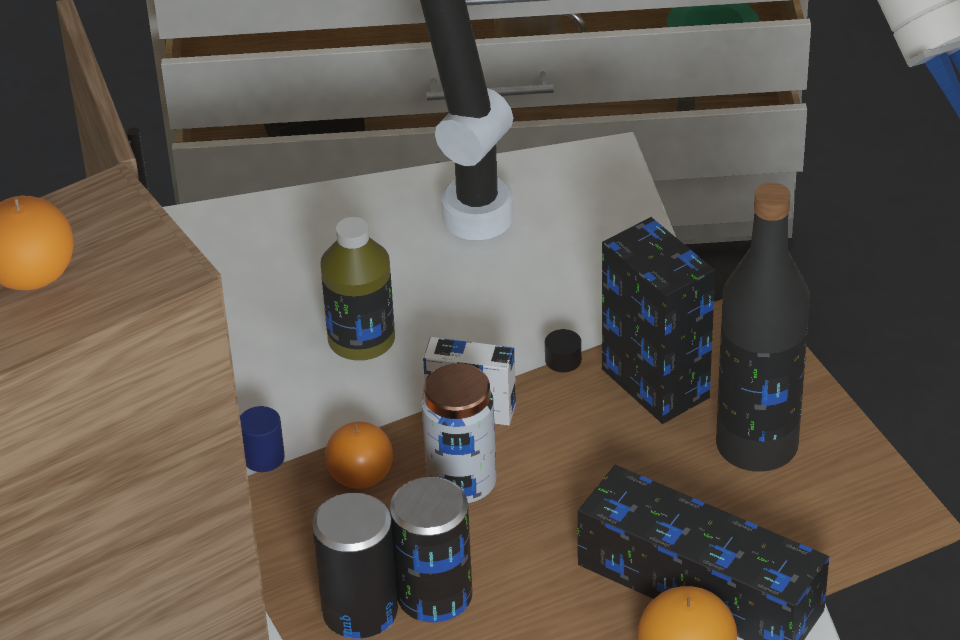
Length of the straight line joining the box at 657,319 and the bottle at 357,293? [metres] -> 0.29 m
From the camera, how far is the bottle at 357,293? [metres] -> 2.45 m
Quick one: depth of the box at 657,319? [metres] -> 2.35 m
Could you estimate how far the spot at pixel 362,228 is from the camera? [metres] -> 2.43 m
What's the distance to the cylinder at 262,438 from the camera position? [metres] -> 2.37 m
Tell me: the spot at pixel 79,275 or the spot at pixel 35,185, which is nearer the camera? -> the spot at pixel 79,275
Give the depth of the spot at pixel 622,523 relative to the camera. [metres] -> 2.25 m
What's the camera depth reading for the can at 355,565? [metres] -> 2.18 m
